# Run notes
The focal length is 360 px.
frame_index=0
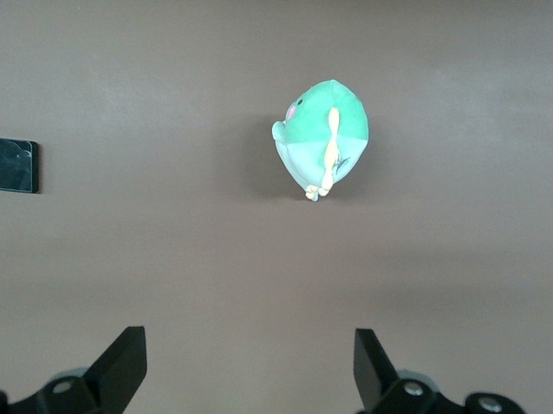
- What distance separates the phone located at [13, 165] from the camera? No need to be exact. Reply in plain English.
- The distance from the camera to the phone located at [13, 165] is 571 mm.
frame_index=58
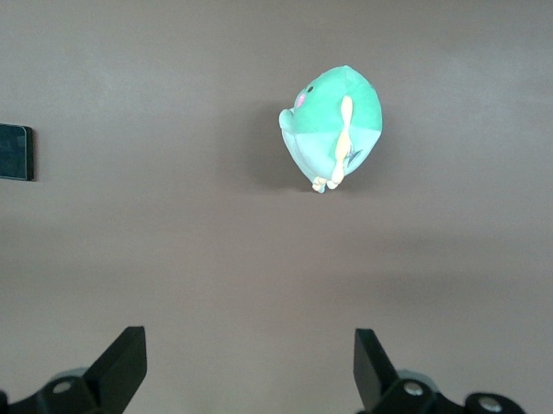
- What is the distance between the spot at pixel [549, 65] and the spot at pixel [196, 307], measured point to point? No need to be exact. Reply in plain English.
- As the crow flies, the spot at pixel [549, 65] to the spot at pixel [196, 307] is 686 mm.
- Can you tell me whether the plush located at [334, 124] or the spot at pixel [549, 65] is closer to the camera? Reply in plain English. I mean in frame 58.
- Out of the plush located at [334, 124] and the spot at pixel [549, 65], closest to the camera is the plush located at [334, 124].
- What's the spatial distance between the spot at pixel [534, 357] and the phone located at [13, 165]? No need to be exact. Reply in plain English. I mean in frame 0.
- As the crow flies, the spot at pixel [534, 357] to the phone located at [13, 165] is 957 mm.
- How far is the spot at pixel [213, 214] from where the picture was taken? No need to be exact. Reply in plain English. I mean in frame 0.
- The camera sees the spot at pixel [213, 214] at a depth of 599 mm.
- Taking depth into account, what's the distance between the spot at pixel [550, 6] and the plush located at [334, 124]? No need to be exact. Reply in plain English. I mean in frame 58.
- The 3D distance between the spot at pixel [550, 6] and the plush located at [334, 124] comes to 434 mm.
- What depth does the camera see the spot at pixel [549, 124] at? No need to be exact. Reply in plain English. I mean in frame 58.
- Looking through the camera, the spot at pixel [549, 124] is about 558 mm away.
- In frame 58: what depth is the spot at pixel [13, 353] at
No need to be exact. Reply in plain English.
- Looking through the camera, the spot at pixel [13, 353] is about 620 mm away.
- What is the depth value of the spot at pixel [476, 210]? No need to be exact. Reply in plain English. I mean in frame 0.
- The range from the camera to the spot at pixel [476, 210] is 600 mm.
